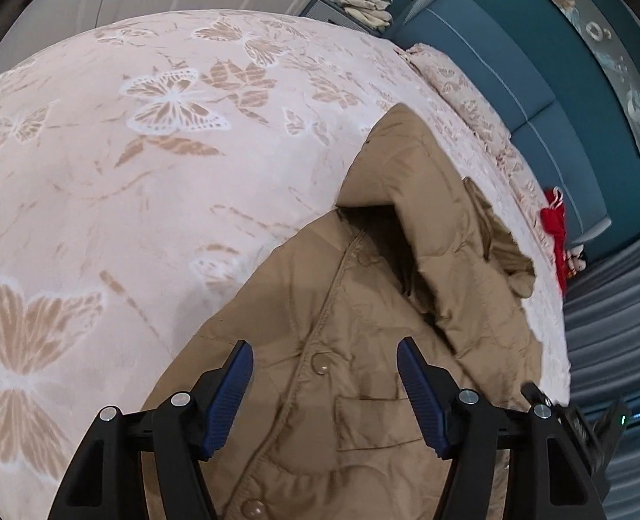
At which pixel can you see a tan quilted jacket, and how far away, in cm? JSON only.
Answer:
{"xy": [360, 333], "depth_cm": 17.4}

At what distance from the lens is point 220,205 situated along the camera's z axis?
179mm

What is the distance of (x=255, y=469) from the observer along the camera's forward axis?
10.2 cm

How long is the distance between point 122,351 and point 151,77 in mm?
244

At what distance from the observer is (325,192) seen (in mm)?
249

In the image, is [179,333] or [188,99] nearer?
[179,333]

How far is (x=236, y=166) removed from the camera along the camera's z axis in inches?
7.87

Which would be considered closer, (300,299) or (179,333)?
(179,333)

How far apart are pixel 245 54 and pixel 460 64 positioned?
1.410m

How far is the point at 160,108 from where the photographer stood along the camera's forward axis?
17.4 centimetres

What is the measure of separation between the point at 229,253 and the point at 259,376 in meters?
0.081

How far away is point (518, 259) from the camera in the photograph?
410mm

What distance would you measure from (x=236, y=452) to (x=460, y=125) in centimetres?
119.0

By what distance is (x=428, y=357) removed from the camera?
19.9cm

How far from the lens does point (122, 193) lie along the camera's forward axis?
5.38 inches

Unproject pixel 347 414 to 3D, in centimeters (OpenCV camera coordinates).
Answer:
(1.6, 9.1, 14.0)

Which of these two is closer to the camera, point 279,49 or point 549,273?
point 279,49

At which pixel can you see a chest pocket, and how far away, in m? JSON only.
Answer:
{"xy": [373, 420], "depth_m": 0.146}

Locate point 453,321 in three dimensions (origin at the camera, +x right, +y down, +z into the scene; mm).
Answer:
(118, 53, 215)

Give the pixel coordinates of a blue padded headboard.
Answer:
[523, 84]
